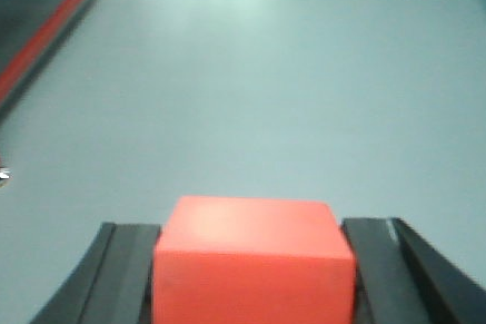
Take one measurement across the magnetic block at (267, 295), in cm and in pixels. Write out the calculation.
Actual size ≈ 3.4 cm
Edge pixels: (152, 295), (353, 295)
Size in the image = 353 - 152 = 201 px
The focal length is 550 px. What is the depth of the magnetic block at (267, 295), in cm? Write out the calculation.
Depth = focal length * actual size / size in the image = 550 * 3.4 / 201 = 9.3 cm
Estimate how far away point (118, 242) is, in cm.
10.3
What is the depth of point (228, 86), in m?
1.918
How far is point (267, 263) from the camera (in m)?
0.093
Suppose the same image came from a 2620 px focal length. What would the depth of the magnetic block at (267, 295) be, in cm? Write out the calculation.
Depth = focal length * actual size / size in the image = 2620 * 3.4 / 201 = 44.3 cm
